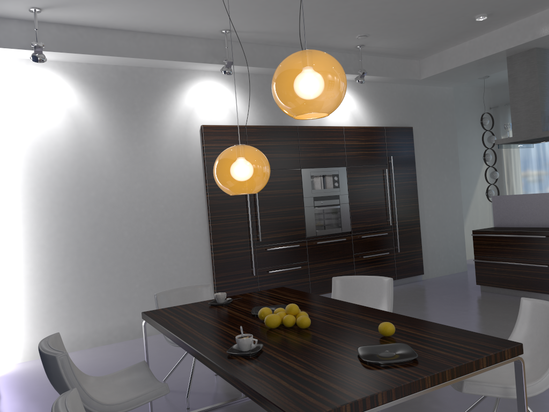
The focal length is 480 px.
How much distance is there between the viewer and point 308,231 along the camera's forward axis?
6668mm

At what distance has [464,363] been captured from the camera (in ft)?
6.03

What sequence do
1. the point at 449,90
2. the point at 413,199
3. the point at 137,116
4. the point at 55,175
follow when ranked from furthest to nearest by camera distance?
1. the point at 449,90
2. the point at 413,199
3. the point at 137,116
4. the point at 55,175

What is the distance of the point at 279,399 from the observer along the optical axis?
5.37ft

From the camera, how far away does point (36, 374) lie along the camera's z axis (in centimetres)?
454

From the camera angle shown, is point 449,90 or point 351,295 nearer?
point 351,295

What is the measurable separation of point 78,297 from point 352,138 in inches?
170

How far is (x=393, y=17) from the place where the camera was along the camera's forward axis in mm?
5567

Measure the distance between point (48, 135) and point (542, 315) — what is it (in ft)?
16.0

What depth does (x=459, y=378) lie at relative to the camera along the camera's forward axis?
182 centimetres

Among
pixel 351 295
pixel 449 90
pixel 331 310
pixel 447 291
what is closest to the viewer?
pixel 331 310

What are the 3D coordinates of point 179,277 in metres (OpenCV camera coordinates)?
(-1.16, 0.88, 5.82)

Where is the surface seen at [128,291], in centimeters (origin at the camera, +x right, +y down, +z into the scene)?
(-169, 99, 553)

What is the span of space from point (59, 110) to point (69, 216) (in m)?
1.17

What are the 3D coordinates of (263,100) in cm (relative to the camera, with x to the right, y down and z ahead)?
(-15, -143, 646)

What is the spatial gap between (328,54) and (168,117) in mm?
3971

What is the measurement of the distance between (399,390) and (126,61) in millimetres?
4899

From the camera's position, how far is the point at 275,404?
5.26 feet

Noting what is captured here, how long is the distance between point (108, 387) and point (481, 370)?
205 cm

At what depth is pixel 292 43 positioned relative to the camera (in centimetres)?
617

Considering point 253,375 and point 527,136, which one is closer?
point 253,375

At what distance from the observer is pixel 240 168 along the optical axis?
2.81 m

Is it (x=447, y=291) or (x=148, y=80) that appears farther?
(x=447, y=291)
